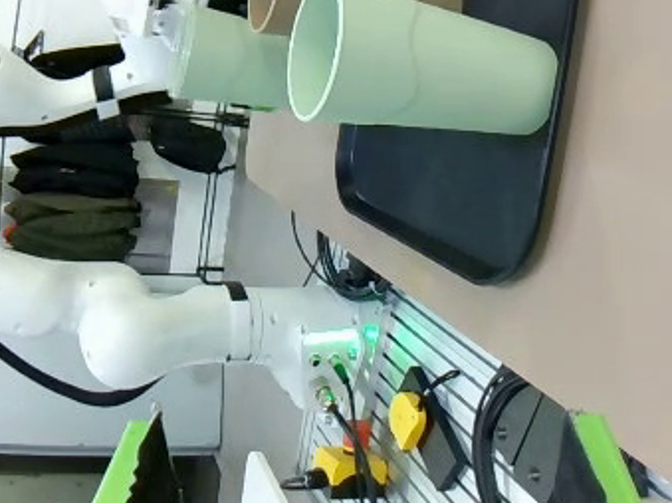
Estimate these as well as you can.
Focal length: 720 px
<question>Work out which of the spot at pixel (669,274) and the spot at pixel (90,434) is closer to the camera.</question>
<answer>the spot at pixel (669,274)</answer>
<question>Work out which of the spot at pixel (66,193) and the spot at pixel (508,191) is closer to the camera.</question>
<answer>the spot at pixel (508,191)</answer>
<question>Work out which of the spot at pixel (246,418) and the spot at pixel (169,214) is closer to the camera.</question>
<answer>the spot at pixel (246,418)</answer>
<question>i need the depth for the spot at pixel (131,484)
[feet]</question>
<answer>0.4 feet</answer>
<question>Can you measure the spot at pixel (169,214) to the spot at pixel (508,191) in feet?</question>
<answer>13.3 feet</answer>
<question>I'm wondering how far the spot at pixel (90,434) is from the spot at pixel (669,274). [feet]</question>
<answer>13.8 feet</answer>
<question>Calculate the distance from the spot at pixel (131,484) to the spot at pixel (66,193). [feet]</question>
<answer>13.3 feet</answer>
